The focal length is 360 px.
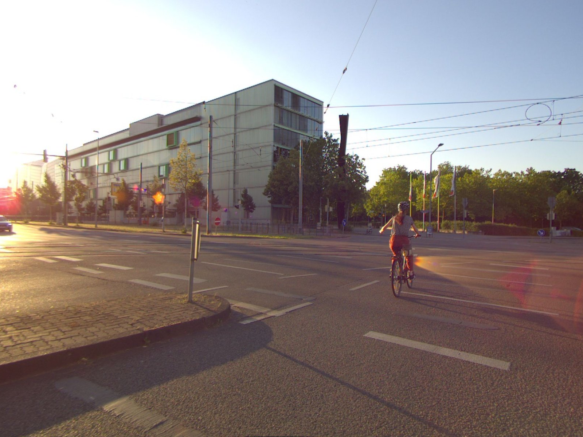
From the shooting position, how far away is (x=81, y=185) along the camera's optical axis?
140 feet

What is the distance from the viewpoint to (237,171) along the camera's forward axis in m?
71.4

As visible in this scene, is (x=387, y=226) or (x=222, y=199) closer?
(x=387, y=226)

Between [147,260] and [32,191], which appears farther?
[32,191]

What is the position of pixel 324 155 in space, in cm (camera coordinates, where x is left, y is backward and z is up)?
(-558, -6163, 1037)

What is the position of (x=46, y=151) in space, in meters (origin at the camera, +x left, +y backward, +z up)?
(16.74, -23.97, 4.40)

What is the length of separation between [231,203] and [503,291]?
67954 mm

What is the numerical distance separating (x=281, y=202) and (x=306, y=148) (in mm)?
11420

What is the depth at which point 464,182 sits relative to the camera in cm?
7671

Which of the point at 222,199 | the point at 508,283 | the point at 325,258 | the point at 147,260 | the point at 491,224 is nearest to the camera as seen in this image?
the point at 508,283

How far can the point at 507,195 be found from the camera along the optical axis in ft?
242

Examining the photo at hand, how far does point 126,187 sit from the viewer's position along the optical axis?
57.0m

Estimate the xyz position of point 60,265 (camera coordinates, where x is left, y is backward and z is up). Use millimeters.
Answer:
(5809, -8836, -1127)

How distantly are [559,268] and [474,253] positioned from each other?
3.72m

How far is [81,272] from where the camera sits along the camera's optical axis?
776 centimetres

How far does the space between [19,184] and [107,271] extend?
62.9 meters

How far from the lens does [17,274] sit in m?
7.39

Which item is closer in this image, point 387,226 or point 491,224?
point 387,226

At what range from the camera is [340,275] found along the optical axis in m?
7.92

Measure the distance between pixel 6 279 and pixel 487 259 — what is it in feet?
39.6

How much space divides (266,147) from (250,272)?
5984 cm

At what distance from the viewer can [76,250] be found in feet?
38.0

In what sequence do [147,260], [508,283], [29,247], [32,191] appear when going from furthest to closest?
[32,191]
[29,247]
[147,260]
[508,283]
